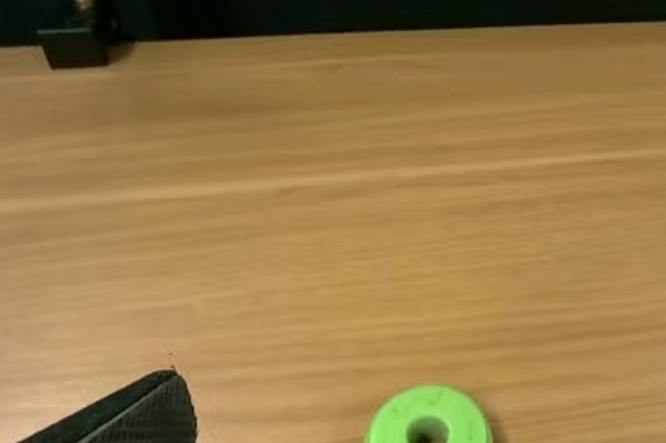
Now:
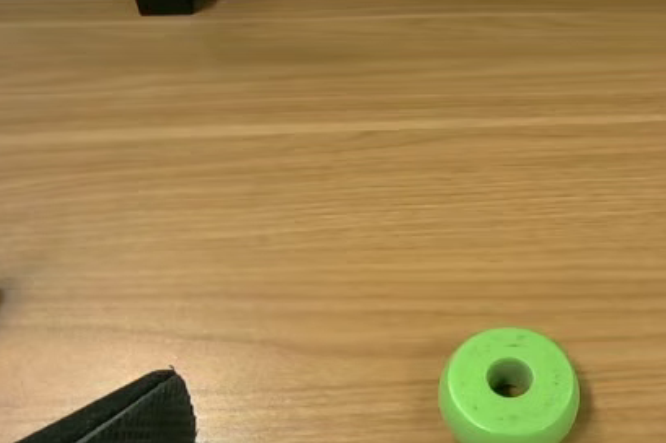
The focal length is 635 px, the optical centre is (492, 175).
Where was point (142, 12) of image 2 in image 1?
[52, 65]
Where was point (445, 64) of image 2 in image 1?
[365, 112]
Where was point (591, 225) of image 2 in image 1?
[505, 272]
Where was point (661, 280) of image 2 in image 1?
[570, 324]
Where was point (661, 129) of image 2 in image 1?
[571, 170]
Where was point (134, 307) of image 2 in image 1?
[58, 388]
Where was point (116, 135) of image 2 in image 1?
[31, 205]
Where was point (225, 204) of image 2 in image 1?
[148, 273]
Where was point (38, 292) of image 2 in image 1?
out of view
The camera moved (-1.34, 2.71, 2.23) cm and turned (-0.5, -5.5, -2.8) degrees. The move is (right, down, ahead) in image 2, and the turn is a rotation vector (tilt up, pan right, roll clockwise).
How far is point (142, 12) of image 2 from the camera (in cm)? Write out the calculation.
Same point in image 1: (52, 65)
Lens distortion: too large to triangulate
Depth ≈ 54.3 cm
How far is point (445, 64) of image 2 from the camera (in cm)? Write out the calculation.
Same point in image 1: (365, 112)
Lens distortion: small
Without the rotation = (365, 112) rotated by (0.5, 5.5, 2.8) degrees = (431, 103)
Parallax in y = 103 - 64 = 39 px
Pixels from centre = 103 - 175 = -72 px
Depth = (focal length * move down - pixels from centre * move ahead) / parallax = (635 * 2.71 - (-72) * 2.23) / 39 = (1720.85 - (-160.56)) / 39 = 1881.41 / 39 = 48.2 cm
